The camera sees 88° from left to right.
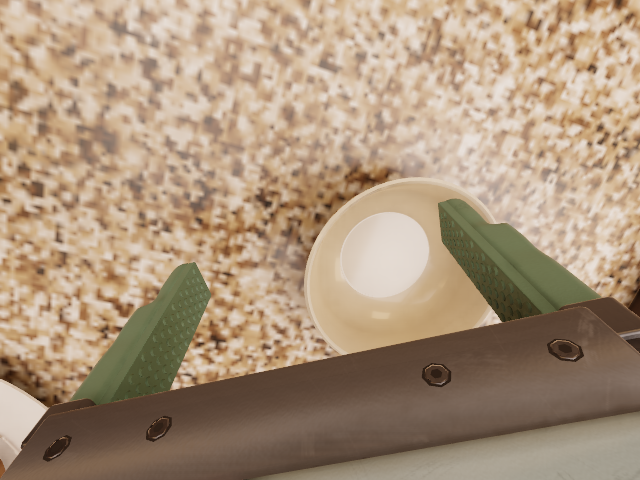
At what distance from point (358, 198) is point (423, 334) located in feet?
0.337

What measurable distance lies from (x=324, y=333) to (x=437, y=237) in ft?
0.306

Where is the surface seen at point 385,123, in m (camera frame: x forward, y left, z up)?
(0.194, -0.038, 0.068)

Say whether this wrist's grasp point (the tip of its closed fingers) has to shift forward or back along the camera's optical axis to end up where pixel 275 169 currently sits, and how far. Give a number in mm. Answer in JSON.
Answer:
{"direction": "forward", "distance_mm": 42}

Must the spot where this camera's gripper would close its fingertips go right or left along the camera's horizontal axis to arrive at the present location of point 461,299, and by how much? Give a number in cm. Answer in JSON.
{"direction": "right", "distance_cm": 8.8}

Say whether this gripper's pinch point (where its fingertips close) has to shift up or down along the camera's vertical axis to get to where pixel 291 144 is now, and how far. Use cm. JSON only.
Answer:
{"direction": "up", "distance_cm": 6.0}

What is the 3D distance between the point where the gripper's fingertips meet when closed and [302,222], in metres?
0.057

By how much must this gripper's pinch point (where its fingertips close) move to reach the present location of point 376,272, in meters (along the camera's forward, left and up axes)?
(0.063, -0.038, -0.016)

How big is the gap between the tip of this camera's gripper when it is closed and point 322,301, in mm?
52

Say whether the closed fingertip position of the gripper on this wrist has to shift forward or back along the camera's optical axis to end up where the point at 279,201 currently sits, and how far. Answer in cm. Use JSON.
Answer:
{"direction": "forward", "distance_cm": 4.8}

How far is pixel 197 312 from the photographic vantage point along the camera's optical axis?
0.145m

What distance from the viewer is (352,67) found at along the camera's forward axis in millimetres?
183

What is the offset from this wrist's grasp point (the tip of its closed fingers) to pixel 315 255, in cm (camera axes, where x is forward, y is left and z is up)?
(1.5, 0.1, -0.3)

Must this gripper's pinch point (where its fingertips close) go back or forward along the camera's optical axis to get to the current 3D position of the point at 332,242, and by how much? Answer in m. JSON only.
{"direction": "forward", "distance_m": 0.047}

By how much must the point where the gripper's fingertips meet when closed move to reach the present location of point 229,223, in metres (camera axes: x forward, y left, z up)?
(0.048, 0.054, 0.015)

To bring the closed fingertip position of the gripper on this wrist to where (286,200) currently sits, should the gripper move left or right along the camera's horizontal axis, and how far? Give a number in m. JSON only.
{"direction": "left", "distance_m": 0.019}

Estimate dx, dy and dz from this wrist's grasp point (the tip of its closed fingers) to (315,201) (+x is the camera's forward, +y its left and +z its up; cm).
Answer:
(5.1, 0.2, 2.9)

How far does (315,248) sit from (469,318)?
0.104 meters

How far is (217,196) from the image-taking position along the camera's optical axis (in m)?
0.195

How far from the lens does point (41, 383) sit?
8.59 inches
